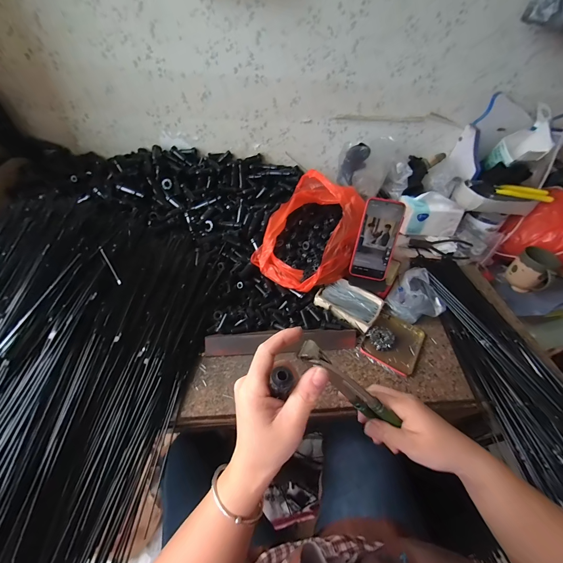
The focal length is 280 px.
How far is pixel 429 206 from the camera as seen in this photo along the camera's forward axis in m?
0.737

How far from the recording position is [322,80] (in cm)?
69.0

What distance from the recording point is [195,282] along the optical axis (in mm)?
560

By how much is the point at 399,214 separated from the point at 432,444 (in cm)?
41.3

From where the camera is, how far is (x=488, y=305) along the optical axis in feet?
2.094

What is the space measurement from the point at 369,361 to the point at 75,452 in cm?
47.4

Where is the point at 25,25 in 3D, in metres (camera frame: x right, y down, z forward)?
(-0.522, -0.523, 0.574)

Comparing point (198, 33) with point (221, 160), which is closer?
point (198, 33)

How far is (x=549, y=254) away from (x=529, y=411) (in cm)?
51.2

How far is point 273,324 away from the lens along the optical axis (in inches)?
22.19

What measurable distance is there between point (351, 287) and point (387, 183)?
1.177 feet

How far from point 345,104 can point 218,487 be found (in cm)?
83.5

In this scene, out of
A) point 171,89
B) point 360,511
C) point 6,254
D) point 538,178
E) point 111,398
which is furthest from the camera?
point 538,178

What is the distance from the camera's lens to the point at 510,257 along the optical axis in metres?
0.806

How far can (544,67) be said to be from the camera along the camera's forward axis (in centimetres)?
70.2

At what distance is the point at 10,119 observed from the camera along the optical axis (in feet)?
2.219

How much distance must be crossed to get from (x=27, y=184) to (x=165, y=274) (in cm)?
40.9

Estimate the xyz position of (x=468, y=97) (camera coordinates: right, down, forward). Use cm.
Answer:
(49.6, -48.8, 74.6)

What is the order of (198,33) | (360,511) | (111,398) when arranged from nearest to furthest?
(111,398) → (360,511) → (198,33)

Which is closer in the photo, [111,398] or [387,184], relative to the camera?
[111,398]

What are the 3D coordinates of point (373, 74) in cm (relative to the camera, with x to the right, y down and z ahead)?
(22.5, -50.6, 68.8)

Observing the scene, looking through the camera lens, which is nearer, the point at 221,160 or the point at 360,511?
the point at 360,511

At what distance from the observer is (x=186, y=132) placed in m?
0.749
